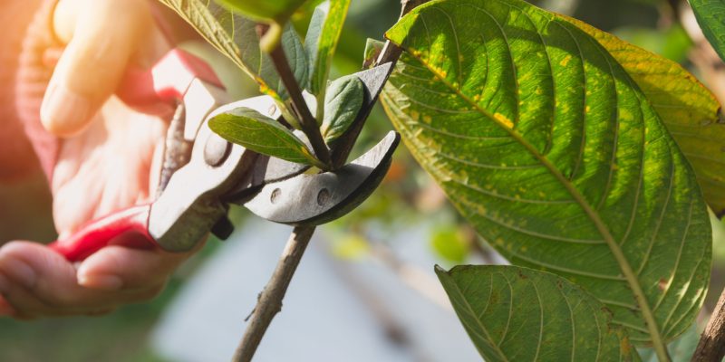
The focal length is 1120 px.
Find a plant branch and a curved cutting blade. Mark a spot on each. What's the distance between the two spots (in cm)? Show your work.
Plant branch: pixel (300, 105), depth ~ 32.3 cm
Curved cutting blade: pixel (324, 189), depth ~ 37.9 cm
Difference in the image plane ~ 2.5 cm
Depth difference = 37.9 - 32.3 = 5.6 cm
Straight-line distance = sqrt(difference in the image plane**2 + depth difference**2) = sqrt(2.5**2 + 5.6**2) = 6.1 cm
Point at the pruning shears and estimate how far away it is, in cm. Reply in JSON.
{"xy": [225, 168], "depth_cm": 43.4}
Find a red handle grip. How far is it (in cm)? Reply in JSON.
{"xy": [109, 234], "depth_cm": 48.6}
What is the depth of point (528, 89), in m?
0.37
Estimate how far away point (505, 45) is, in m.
0.37
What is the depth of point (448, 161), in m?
0.39
